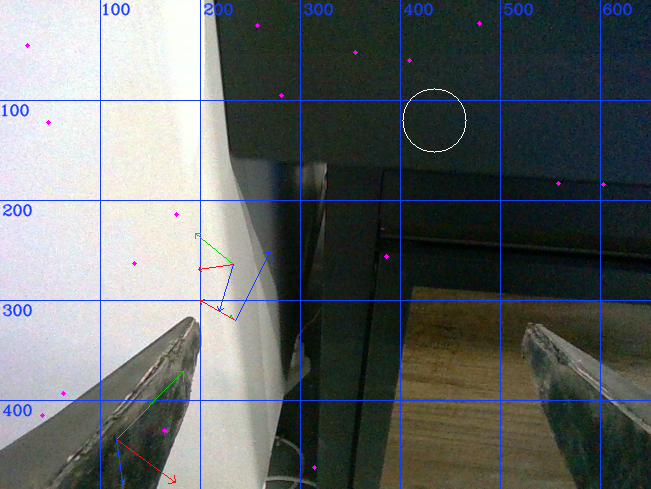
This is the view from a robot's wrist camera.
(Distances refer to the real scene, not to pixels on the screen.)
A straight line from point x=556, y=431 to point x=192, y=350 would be 84 mm long.
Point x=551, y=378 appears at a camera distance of 89 mm.
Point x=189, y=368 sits 95 mm from the camera.
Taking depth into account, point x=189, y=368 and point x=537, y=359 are 82 mm apart.
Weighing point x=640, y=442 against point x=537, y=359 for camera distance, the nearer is point x=640, y=442.
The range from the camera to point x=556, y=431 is 88 mm.
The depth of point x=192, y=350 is 96 mm.
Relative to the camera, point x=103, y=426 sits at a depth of 65 mm.
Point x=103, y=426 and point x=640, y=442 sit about 90 mm from each other.
